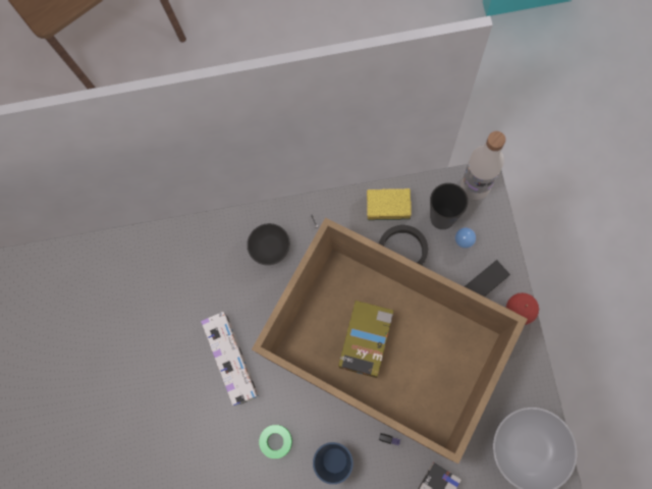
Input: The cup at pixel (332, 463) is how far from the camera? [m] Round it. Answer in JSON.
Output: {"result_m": 1.2}
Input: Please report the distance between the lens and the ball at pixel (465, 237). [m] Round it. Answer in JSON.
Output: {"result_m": 1.3}
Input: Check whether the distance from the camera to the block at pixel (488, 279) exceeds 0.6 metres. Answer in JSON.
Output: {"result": true}
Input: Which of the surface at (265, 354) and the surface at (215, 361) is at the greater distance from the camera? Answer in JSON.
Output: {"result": "surface at (215, 361)"}
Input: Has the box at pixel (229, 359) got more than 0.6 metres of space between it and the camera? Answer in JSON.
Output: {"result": true}
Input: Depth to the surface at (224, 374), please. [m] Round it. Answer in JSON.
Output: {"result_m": 1.3}
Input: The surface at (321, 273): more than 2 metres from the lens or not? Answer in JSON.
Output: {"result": false}
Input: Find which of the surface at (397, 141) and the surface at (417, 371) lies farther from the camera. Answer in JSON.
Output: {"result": "surface at (397, 141)"}
